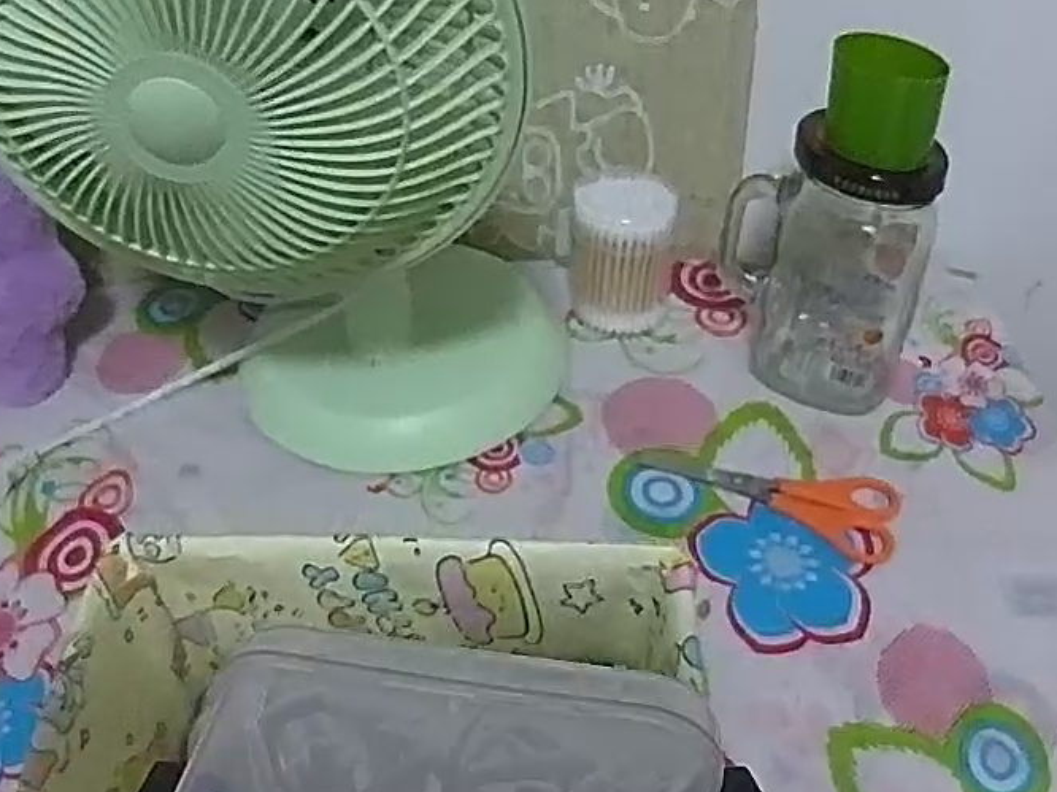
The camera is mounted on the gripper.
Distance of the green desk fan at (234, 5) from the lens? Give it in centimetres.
25.1 centimetres

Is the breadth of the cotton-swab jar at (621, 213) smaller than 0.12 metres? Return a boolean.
true

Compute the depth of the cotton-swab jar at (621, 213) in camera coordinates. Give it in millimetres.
472 millimetres

